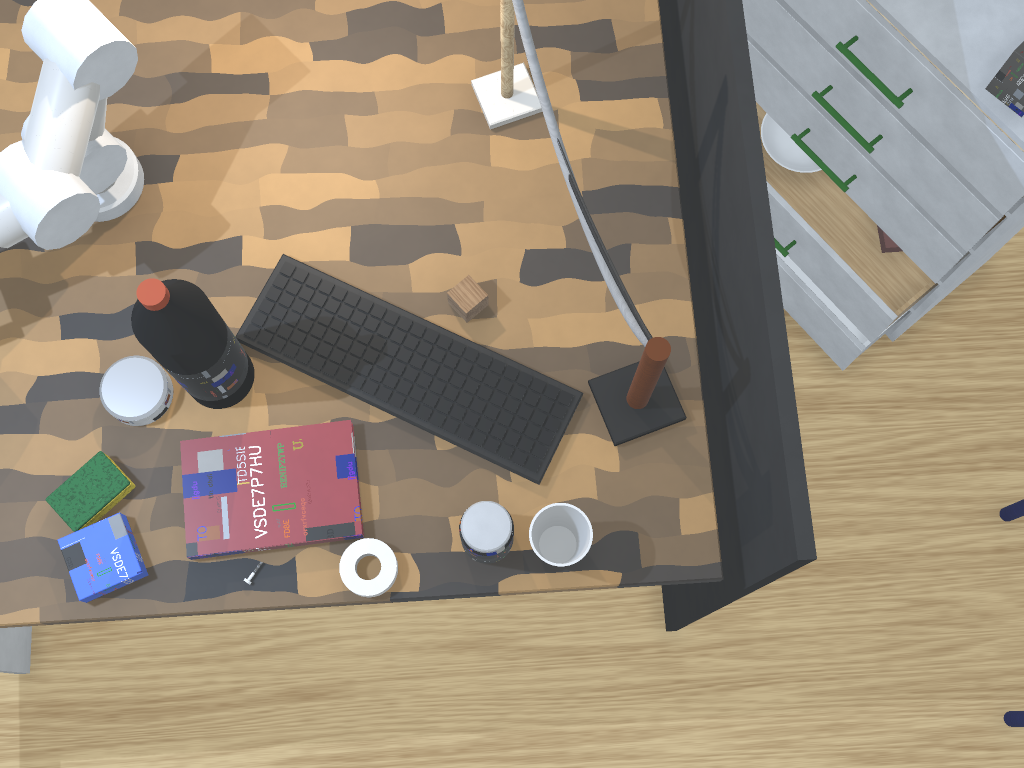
What's the camera depth reading for the can at 136,390, in metres? Answer: 1.5 m
From this vantage point, how far off is the jar at 486,532, in metres? Answer: 1.4 m
Please give distance of the keyboard at 410,368 from the can at 136,390. [metres] Answer: 0.3 m
In this picture, how far from the camera is the keyboard at 410,368, in metres? Answer: 1.5 m
How far is the box at 102,557 from me, looking through this camera, in metres? Answer: 1.4 m
what depth is the point at 320,222 at
[metres] Answer: 1.6 m
How far back from the point at 241,365 is the point at 895,724 along the optical axis, in metres? Answer: 0.7 m
